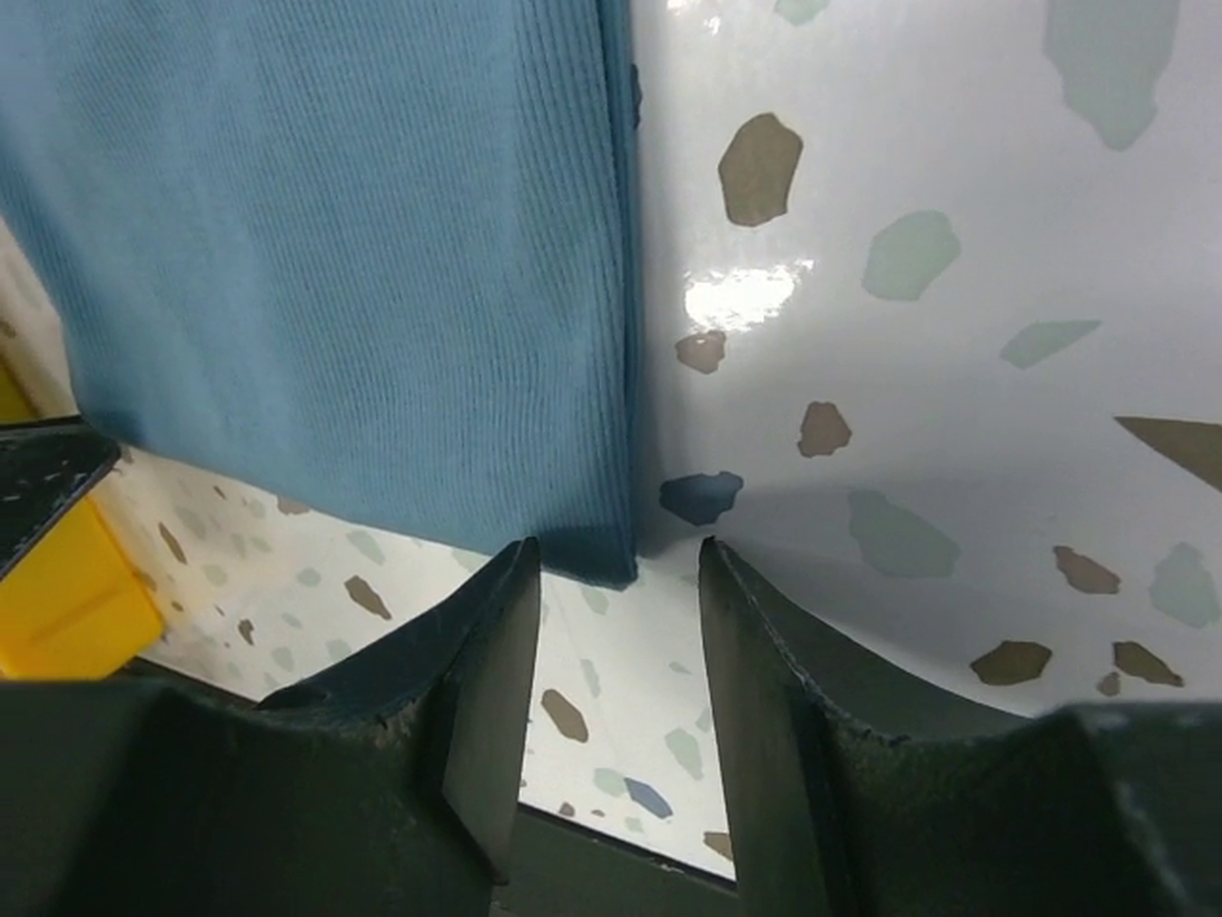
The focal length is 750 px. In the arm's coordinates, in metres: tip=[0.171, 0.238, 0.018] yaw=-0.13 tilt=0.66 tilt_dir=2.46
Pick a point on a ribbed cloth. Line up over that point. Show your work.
Ribbed cloth: pixel (325, 230)
Where the gripper would land: (621, 558)
Offset right in the image ≈ -0.068 m
Offset up in the image ≈ 0.056 m
Image right, in the arm's axes = (cos(yaw), sin(yaw)) = (cos(-0.13), sin(-0.13)) = (0.992, -0.130)
Image up, in the arm's axes = (-sin(yaw), cos(yaw)) = (0.130, 0.992)
Move = offset right × image right + offset up × image up = -0.068 × (0.992, -0.130) + 0.056 × (0.130, 0.992) = (-0.060, 0.064) m
New position = tip + move = (0.171, 0.238) + (-0.060, 0.064) = (0.111, 0.302) m
Length of the move = √((-0.060)² + 0.064²) = 0.088 m
Lined up already (within 0.02 m)? 0.088 ≥ 0.02, so no
